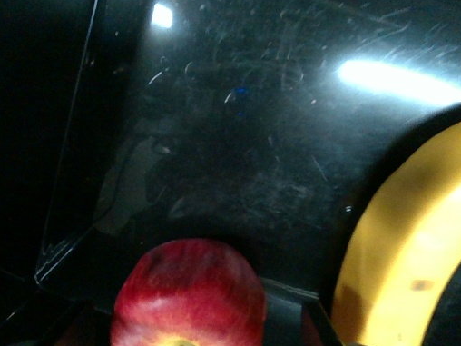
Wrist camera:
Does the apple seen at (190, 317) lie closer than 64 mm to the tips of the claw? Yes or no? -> Yes.
